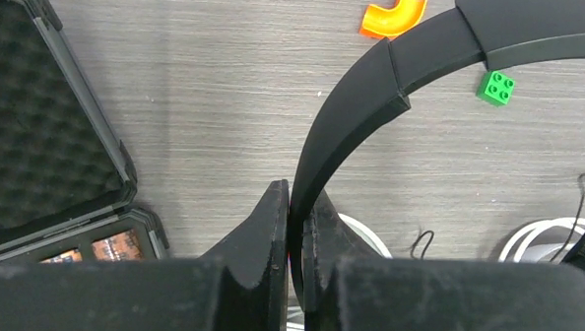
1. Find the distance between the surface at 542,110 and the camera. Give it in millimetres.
roughly 526 millimeters
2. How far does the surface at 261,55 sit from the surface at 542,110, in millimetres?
roughly 358 millimeters
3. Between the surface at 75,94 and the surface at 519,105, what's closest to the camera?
the surface at 75,94
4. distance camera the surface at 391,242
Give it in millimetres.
roughly 494 millimeters
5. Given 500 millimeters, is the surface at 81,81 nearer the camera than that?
yes
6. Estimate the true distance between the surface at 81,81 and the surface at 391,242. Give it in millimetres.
roughly 359 millimeters
